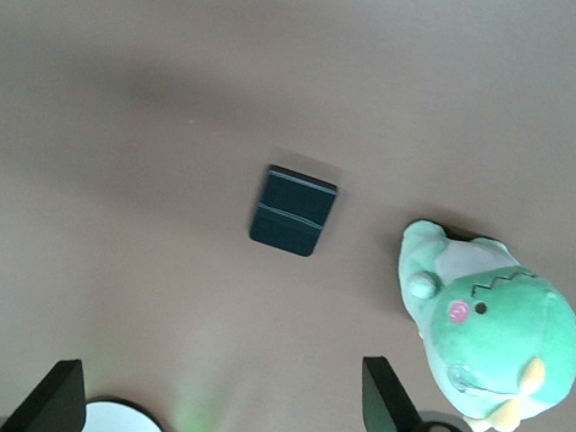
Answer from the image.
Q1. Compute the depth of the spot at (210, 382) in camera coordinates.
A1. around 62.2 cm

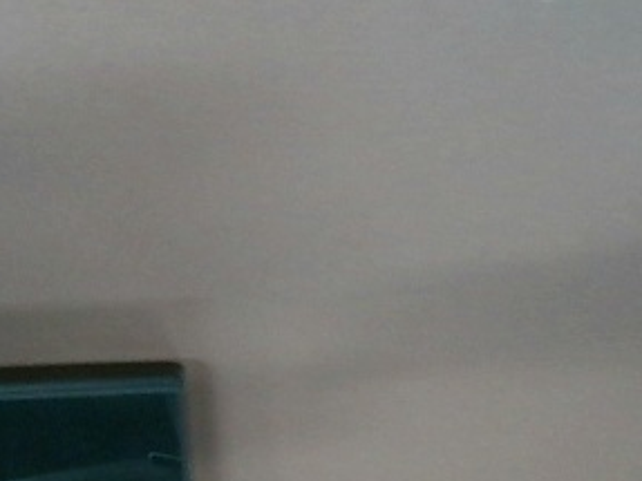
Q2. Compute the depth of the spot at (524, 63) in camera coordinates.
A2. around 25.5 cm

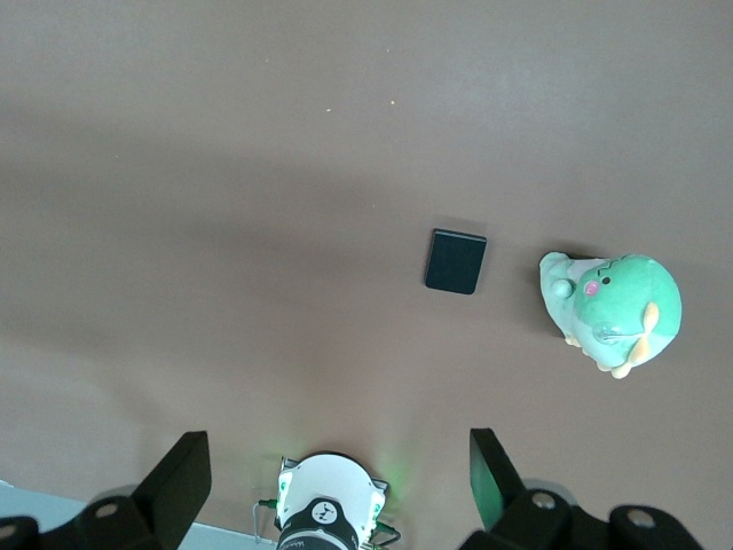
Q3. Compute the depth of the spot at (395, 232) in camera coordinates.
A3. around 61.8 cm

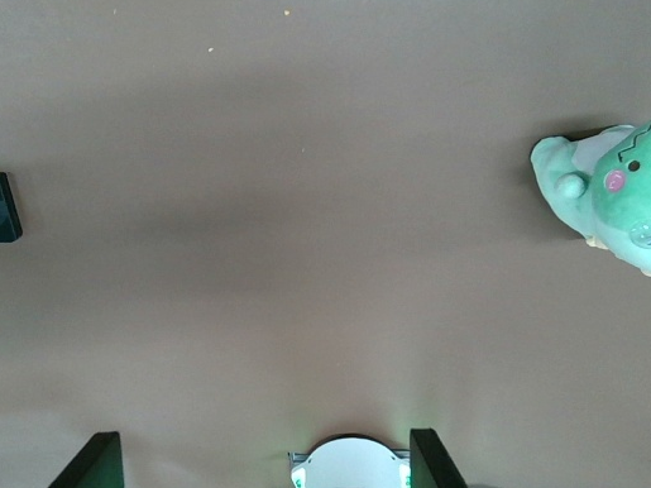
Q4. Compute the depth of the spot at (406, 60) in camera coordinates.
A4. around 49.3 cm

